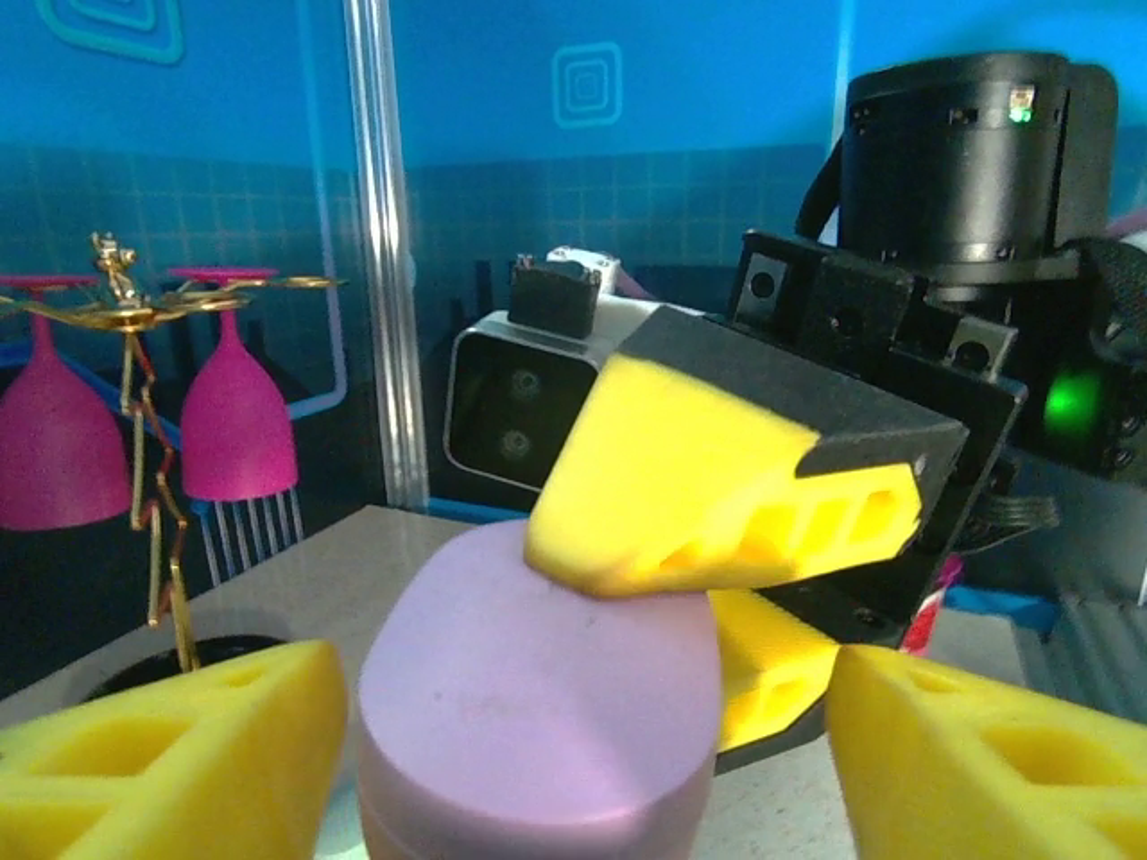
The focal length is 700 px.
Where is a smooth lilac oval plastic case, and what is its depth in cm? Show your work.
Location: (536, 717)
Edge pixels: (357, 690), (721, 690)
Size in pixels = 721 - 357 = 364 px
Real size ≈ 3.7 cm
Depth = focal length · real size / size in pixels = 700 · 3.7 / 364 = 7.1 cm
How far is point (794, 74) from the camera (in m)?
0.623
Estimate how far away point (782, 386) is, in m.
0.106
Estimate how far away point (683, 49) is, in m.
0.657
